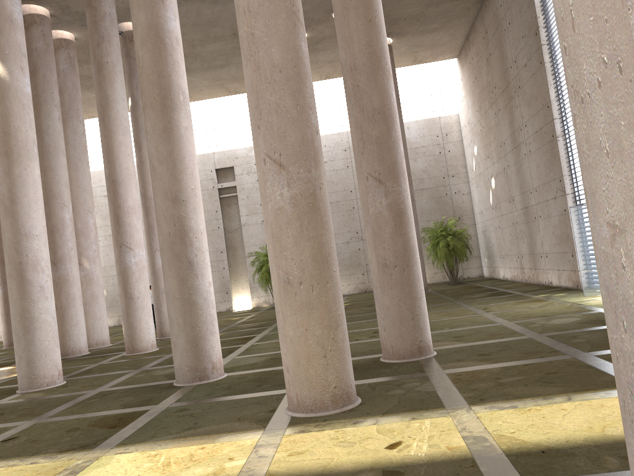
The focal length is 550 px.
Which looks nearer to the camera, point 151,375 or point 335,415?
point 335,415

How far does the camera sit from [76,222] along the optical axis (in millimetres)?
17883

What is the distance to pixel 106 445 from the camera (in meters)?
5.89

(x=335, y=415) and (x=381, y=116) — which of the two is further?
(x=381, y=116)

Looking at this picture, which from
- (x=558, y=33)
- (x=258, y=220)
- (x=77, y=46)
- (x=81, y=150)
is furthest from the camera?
(x=258, y=220)

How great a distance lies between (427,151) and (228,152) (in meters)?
10.1

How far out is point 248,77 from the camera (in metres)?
6.32

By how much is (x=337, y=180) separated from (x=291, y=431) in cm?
2289

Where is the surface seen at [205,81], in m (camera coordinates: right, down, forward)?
(-4.97, -6.99, 24.55)

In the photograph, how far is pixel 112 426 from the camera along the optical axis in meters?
6.76

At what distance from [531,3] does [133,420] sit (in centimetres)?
1504

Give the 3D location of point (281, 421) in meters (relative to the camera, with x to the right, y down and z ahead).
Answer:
(-0.38, 1.97, 5.89)

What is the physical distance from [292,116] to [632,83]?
442cm

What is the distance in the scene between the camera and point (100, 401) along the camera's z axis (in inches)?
332

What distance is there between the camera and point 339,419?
18.6 feet

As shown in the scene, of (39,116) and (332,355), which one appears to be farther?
(39,116)

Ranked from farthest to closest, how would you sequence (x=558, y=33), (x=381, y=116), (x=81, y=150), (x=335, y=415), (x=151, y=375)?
(x=81, y=150) > (x=151, y=375) > (x=381, y=116) > (x=335, y=415) > (x=558, y=33)

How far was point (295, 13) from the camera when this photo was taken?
6.33 m

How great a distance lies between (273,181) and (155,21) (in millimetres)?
4769

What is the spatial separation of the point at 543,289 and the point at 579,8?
15849 millimetres

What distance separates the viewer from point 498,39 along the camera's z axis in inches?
756

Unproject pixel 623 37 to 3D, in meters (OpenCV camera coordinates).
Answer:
(1.14, -0.75, 2.04)

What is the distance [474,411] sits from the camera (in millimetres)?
5288
